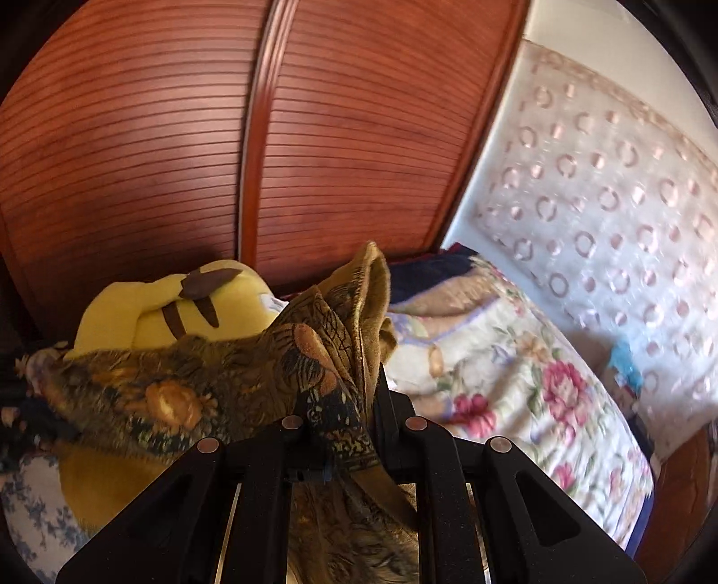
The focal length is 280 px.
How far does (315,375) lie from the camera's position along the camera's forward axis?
0.295 ft

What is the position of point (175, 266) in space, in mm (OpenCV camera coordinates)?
(-421, -75, 563)

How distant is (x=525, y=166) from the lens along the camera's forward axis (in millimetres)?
1346

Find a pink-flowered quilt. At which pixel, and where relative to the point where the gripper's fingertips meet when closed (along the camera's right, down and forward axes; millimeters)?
(515, 382), offset (467, 204, 530)

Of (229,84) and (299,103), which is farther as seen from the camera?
(299,103)

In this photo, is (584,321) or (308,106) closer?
(308,106)

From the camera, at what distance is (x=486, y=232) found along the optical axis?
1.74 metres

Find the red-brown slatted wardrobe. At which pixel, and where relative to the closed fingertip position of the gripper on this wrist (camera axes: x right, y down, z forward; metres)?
(224,134), offset (-0.253, -0.359, 0.305)

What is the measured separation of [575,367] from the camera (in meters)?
0.75

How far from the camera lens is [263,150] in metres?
0.48

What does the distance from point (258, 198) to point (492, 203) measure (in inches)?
65.11

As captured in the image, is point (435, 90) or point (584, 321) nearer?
point (435, 90)

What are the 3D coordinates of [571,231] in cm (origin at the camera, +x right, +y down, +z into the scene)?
(130.5, -39.2, 121.7)

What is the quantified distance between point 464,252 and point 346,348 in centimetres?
109.5

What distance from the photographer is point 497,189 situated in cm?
157.0

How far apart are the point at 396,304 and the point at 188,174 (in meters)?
0.57

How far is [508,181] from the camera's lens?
1489mm

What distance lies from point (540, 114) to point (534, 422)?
1705mm

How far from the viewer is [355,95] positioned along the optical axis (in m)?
0.49

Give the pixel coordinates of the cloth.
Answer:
(215,382)
